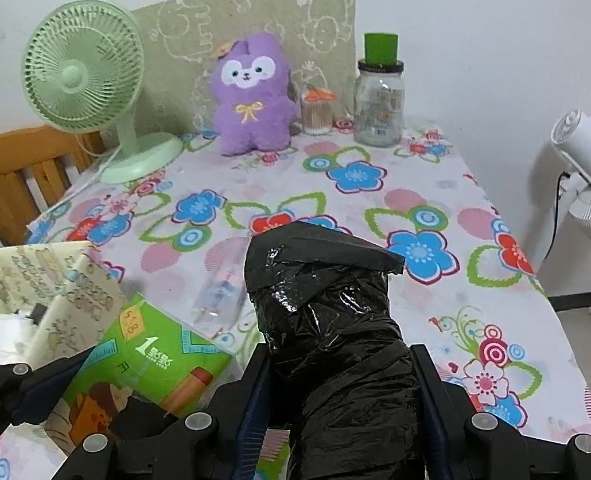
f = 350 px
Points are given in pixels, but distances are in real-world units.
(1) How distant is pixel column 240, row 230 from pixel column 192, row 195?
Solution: I get 125 mm.
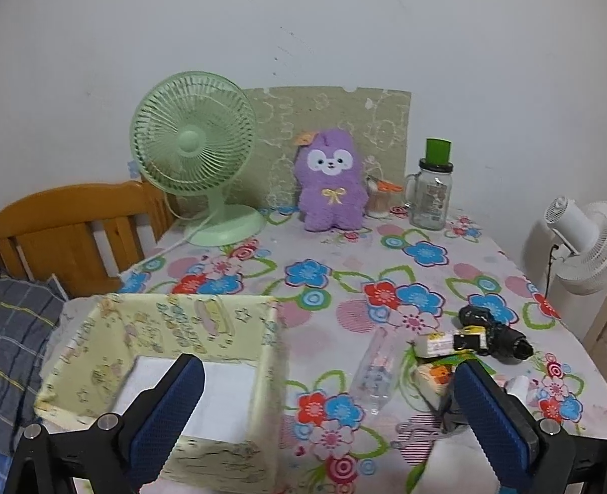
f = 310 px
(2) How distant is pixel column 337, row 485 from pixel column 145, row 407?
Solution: I get 208 mm.
